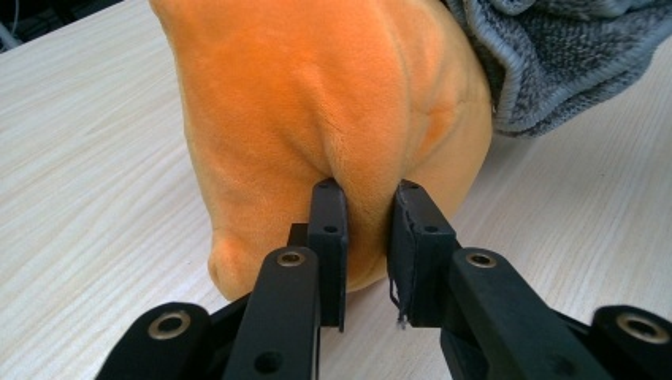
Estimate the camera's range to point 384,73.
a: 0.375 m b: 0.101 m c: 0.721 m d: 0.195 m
b: 0.101 m
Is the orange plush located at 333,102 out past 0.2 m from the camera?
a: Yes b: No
b: No
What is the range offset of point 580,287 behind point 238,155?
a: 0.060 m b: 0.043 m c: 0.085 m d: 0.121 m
b: 0.043 m
